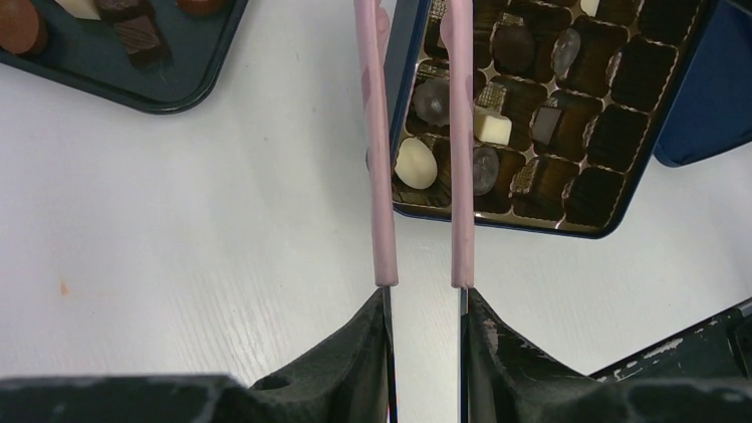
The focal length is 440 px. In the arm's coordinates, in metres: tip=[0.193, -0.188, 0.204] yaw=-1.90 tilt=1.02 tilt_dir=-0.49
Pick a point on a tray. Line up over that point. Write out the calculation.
Tray: pixel (83, 62)
Spot straight below the gripper: (364, 296)
Offset right in the image ≈ -0.197 m
Offset up in the image ≈ 0.161 m
Image right, in the arm's axes = (cos(yaw), sin(yaw)) = (cos(-1.90), sin(-1.90)) = (-0.323, -0.946)
Image up, in the arm's axes = (-sin(yaw), cos(yaw)) = (0.946, -0.323)
Move = offset right * image right + offset up * image up = -0.197 * (-0.323, -0.946) + 0.161 * (0.946, -0.323) = (0.216, 0.134) m
Target = tip + move = (0.193, -0.188) + (0.216, 0.134) = (0.409, -0.054) m
Length of the move = sqrt(0.216^2 + 0.134^2) = 0.254 m
Already lined up (within 0.02 m)? 0.254 >= 0.02, so no
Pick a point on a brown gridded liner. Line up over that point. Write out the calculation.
Brown gridded liner: pixel (559, 193)
Spot straight below the gripper: (364, 296)
Offset right in the image ≈ 0.126 m
Offset up in the image ≈ 0.071 m
Image right, in the arm's axes = (cos(yaw), sin(yaw)) = (cos(-1.90), sin(-1.90)) = (-0.323, -0.946)
Image up, in the arm's axes = (-sin(yaw), cos(yaw)) = (0.946, -0.323)
Move = offset right * image right + offset up * image up = 0.126 * (-0.323, -0.946) + 0.071 * (0.946, -0.323) = (0.026, -0.142) m
Target = tip + move = (0.193, -0.188) + (0.026, -0.142) = (0.219, -0.330) m
Length of the move = sqrt(0.026^2 + (-0.142)^2) = 0.144 m
Already lined up (within 0.02 m)? 0.144 >= 0.02, so no
